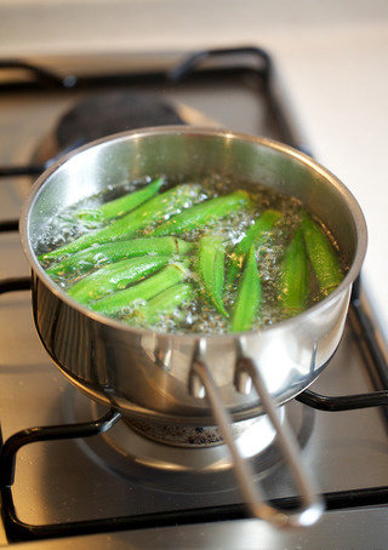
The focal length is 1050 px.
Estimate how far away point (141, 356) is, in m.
0.517
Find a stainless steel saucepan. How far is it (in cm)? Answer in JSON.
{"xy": [195, 359], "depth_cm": 50.8}
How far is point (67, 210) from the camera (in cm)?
65.0
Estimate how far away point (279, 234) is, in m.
0.653
